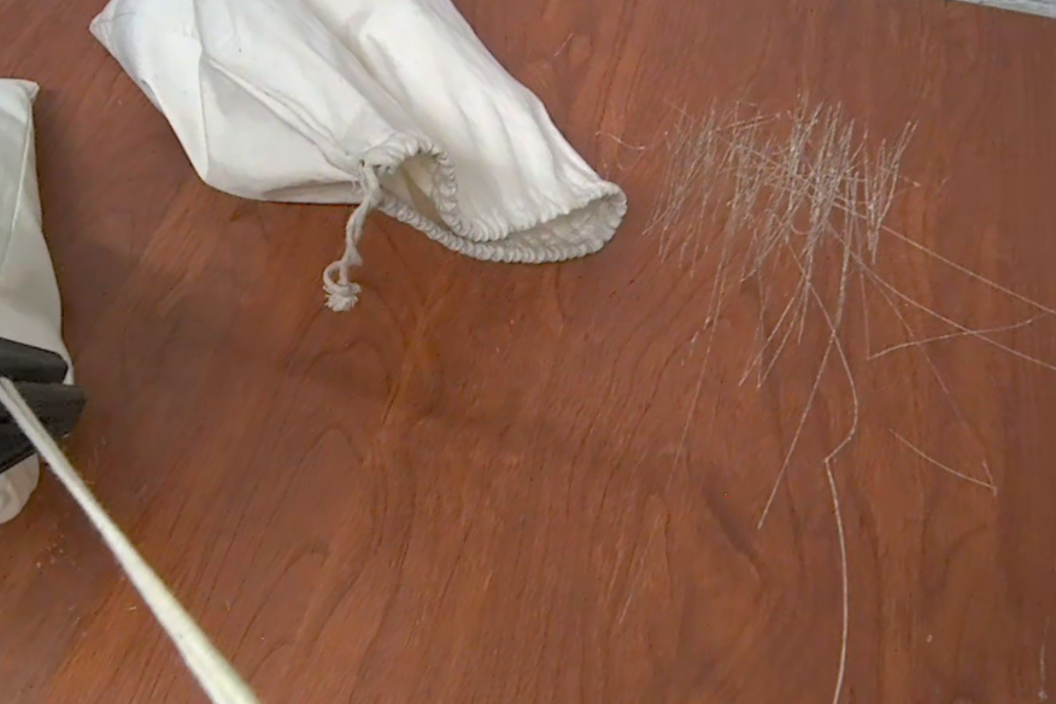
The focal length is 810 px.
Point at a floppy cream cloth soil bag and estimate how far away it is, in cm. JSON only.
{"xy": [327, 84], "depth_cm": 31.5}
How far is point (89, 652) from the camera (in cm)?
31.5
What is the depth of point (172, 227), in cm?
42.3
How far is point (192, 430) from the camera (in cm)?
36.3
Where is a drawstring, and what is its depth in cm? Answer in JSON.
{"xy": [342, 291], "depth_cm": 37.6}
